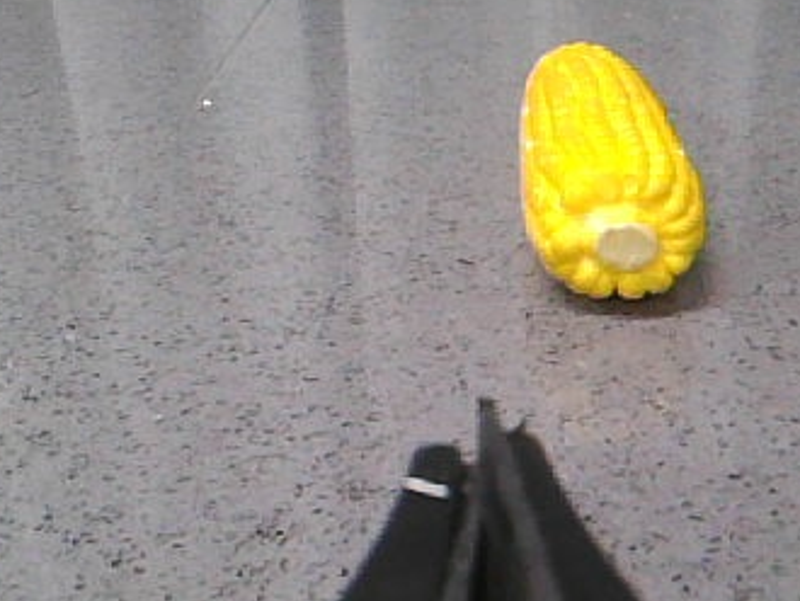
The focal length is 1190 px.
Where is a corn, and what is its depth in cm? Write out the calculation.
Pixel: (609, 168)
Endpoints: (522, 176), (694, 165)
Size in pixels = √((694 - 522)² + (176 - 165)²) = 172 px
True size ≈ 5.0 cm
Distance from the camera = focal length × true size / size in pixels = 1190 × 5.0 / 172 = 34.6 cm
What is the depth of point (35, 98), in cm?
53.6
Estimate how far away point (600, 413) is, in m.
0.296
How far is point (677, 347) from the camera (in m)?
0.324
